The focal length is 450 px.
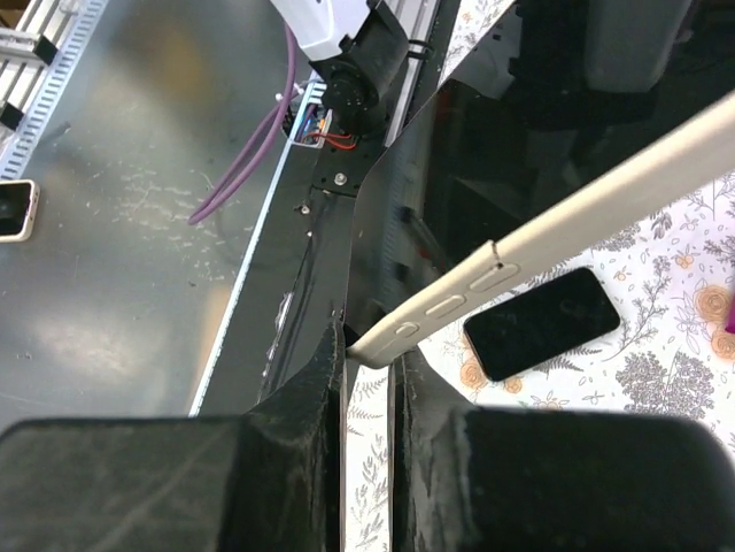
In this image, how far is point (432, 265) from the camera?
101 mm

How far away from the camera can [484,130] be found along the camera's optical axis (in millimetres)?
108

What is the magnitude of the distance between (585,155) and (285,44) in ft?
1.988

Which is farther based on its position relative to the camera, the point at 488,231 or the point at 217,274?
the point at 217,274

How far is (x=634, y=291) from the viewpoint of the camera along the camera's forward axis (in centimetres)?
46.2

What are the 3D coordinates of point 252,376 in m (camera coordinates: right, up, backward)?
(-0.128, -0.102, -0.478)

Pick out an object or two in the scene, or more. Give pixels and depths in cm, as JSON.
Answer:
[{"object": "cream phone case", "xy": [551, 230], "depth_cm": 7.9}]

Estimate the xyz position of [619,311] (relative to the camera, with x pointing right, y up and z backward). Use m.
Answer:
(0.254, -0.031, -0.459)

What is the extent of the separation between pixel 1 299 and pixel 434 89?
0.582 meters

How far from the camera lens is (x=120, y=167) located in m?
0.565

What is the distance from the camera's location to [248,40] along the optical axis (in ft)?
1.958

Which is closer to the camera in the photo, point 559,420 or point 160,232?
point 559,420

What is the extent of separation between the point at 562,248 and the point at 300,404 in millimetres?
56

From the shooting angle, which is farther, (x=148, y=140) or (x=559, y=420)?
(x=148, y=140)

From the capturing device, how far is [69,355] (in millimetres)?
506

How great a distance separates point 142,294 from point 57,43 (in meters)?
0.414

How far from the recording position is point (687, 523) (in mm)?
29

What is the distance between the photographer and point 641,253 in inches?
18.56
